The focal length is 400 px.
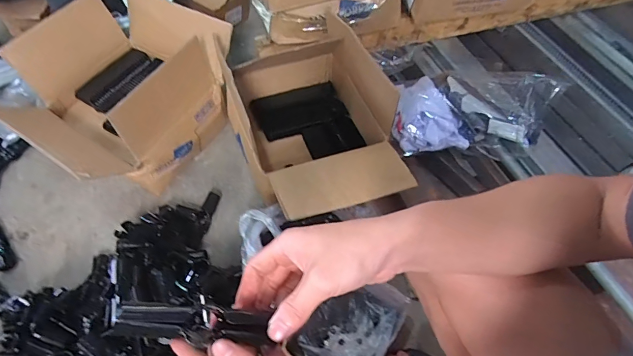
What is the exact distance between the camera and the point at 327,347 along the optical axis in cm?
74.5

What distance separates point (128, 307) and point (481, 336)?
354 mm

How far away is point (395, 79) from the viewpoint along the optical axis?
1.046 m

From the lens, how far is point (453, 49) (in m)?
1.094

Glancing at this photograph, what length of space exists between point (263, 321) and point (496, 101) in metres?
0.796

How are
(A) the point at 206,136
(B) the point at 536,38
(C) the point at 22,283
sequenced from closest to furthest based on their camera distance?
(C) the point at 22,283 → (A) the point at 206,136 → (B) the point at 536,38

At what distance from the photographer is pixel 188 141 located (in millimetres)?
898

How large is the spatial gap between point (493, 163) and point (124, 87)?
0.892 meters

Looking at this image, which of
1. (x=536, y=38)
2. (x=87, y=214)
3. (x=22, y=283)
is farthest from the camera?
(x=536, y=38)

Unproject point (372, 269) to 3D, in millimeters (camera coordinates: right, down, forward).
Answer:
(44, 73, 318)

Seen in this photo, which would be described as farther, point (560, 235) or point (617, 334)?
point (617, 334)

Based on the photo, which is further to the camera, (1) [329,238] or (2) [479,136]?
(2) [479,136]

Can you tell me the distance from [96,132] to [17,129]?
0.179m

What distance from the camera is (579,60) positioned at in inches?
42.99

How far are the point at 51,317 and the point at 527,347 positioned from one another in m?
0.741

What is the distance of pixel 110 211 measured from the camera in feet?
2.865

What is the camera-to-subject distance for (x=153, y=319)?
0.980ft

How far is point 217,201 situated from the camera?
893mm

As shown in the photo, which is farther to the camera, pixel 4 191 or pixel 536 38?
pixel 536 38

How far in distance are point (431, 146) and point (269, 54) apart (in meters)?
0.442

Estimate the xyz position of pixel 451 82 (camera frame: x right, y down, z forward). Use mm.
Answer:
(315, -226, 960)

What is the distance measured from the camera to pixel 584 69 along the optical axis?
106.6cm

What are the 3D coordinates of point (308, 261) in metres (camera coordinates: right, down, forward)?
(-0.007, 0.068, 0.324)
